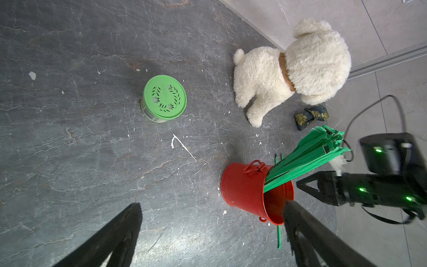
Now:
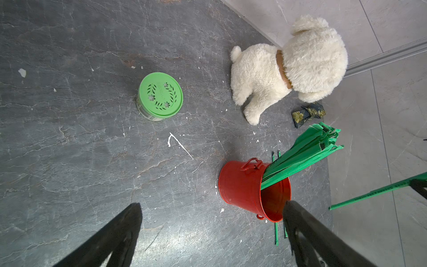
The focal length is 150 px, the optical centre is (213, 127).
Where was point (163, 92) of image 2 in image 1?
[167, 95]
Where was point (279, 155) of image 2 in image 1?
[282, 157]
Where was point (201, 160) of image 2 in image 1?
[204, 162]
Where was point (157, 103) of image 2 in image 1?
[161, 105]
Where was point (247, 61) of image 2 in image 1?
[250, 64]
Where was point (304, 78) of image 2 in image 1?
[307, 80]
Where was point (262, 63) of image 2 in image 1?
[264, 66]
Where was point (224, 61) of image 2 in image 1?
[227, 63]
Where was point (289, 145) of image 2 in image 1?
[292, 147]
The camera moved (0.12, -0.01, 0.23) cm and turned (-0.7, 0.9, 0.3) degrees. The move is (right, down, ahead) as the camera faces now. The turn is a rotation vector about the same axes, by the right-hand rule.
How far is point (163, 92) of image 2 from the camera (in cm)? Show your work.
Same point in image 1: (167, 95)
Lens distortion: small
With the camera's turn undone = (167, 95) rotated by (0.7, -0.9, -0.3) degrees = (164, 93)
Disparity in x = 164 - 163 = 1 px, too small to triangulate
Depth by eye ~ 23.4 cm
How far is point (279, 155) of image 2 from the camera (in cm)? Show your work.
Same point in image 1: (282, 157)
Lens distortion: small
With the camera's turn undone = (282, 157) rotated by (0.7, -0.9, -0.3) degrees = (279, 155)
Disparity in x = 279 - 279 = 0 px, too small to triangulate
Depth by eye ~ 47.1 cm
